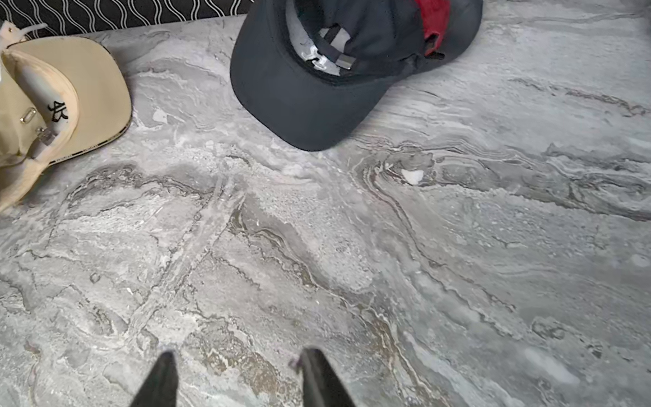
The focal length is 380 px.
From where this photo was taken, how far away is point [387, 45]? About 17.4 inches from the camera.
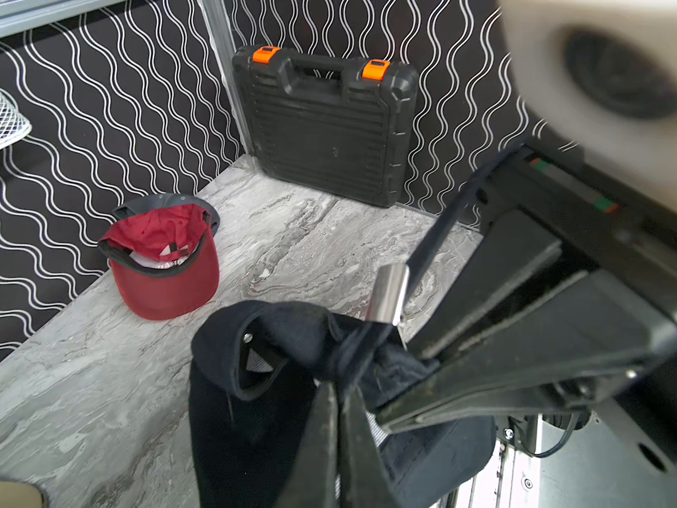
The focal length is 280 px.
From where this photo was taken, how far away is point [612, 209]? About 3.6 inches from the camera.
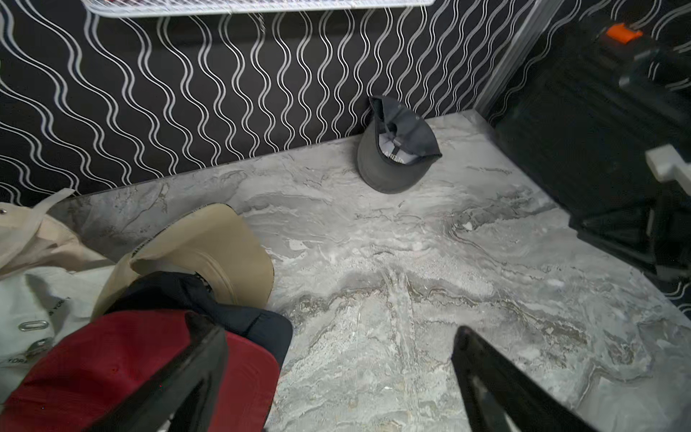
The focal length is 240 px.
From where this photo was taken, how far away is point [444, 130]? About 26.5 inches from the camera.
